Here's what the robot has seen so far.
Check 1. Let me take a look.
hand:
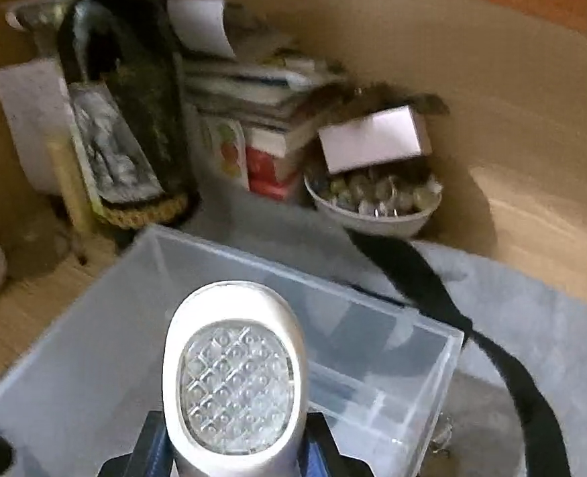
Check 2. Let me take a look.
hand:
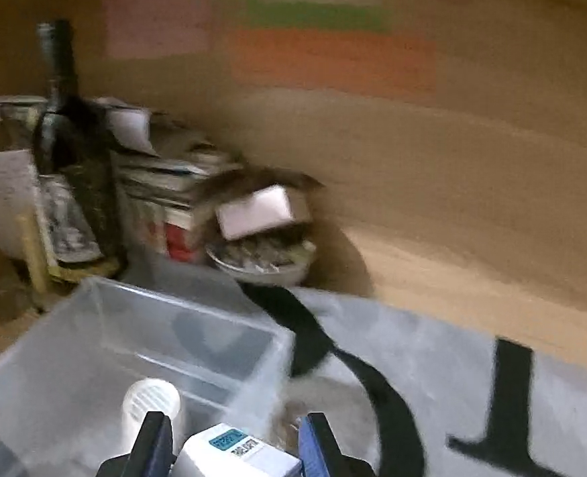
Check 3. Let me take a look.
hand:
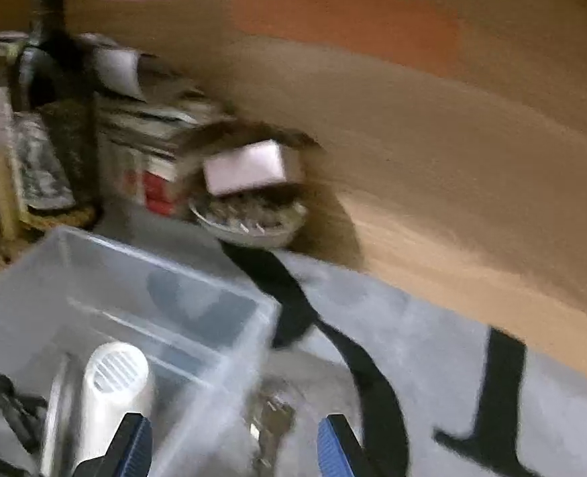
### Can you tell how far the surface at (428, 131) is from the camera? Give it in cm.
roughly 35.6 centimetres

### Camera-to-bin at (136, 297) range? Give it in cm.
roughly 25.7 centimetres

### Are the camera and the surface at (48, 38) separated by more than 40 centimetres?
no

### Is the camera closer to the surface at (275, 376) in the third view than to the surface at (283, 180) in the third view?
yes

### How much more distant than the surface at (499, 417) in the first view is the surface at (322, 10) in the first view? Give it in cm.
roughly 11.6 centimetres

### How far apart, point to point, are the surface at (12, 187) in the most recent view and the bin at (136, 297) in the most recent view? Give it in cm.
roughly 22.4 centimetres

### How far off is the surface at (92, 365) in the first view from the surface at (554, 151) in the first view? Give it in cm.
roughly 35.4 centimetres

